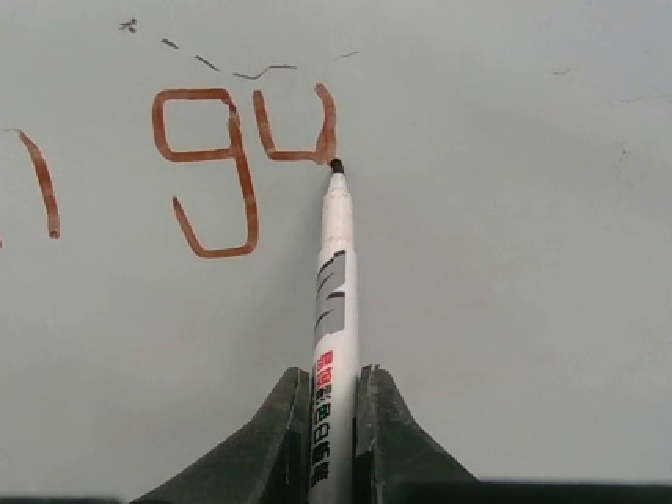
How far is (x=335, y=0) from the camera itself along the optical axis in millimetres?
173

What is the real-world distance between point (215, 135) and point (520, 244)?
0.318 ft

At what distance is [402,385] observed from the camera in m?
0.23

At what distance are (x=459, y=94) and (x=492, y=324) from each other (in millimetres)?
79

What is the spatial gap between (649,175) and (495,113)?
5.5cm

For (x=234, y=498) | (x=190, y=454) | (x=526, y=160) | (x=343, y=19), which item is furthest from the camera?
(x=190, y=454)

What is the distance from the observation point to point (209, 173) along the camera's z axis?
19.0 centimetres

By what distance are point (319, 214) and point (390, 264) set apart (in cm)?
2.8

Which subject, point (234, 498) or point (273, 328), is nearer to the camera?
point (234, 498)

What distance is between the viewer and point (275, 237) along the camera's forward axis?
0.660 ft

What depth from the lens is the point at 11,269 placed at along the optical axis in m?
0.20

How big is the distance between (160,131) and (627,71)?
12.8 centimetres

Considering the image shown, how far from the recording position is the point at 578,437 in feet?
0.84

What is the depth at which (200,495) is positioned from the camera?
7.7cm

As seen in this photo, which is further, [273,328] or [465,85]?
[273,328]

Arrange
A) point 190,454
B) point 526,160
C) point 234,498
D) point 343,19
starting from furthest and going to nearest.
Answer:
1. point 190,454
2. point 526,160
3. point 343,19
4. point 234,498

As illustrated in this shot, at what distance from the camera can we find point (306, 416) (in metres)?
0.12

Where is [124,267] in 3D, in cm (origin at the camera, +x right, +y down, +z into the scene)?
(-6.1, 0.5, 20.1)

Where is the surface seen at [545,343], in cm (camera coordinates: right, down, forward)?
(7.3, 3.2, 23.1)

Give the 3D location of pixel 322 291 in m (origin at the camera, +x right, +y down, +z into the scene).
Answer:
(-0.003, 0.009, 0.159)

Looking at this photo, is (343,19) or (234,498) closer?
(234,498)

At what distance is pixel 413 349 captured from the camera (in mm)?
225
